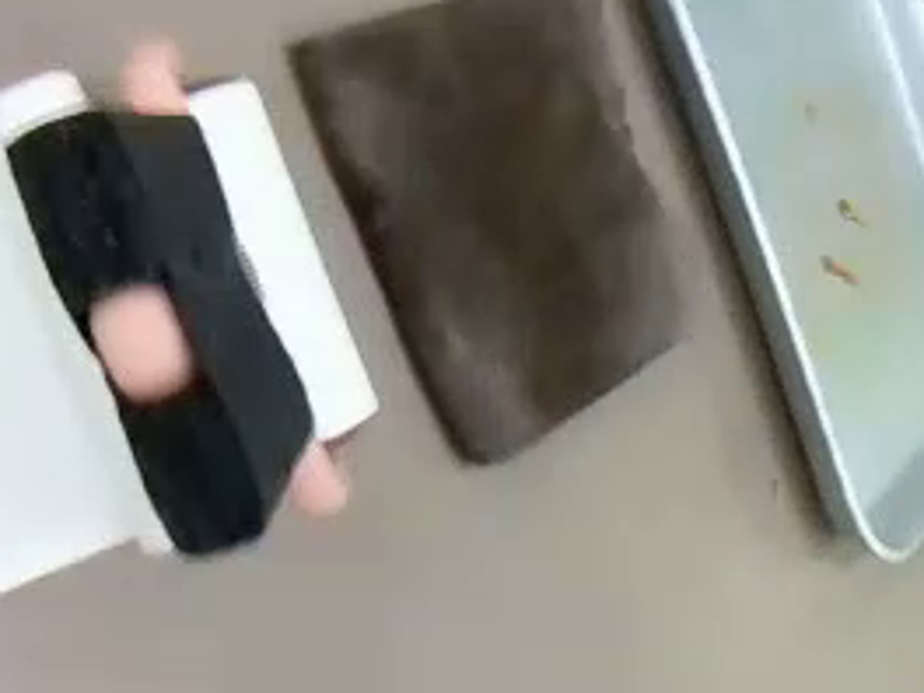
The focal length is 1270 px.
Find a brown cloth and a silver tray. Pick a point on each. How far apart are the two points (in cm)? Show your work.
Brown cloth: pixel (463, 113), depth ≈ 46.5 cm
Silver tray: pixel (806, 61), depth ≈ 69.3 cm
Offset across the image ≈ 19.7 cm
Depth offset = 69.3 - 46.5 = 22.8 cm
Distance = sqrt(offset across the image^2 + depth offset^2) = sqrt(19.7^2 + 22.8^2) = 30.1 cm
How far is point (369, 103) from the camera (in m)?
0.428
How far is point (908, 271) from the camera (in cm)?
76.1
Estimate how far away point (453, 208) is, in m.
0.456
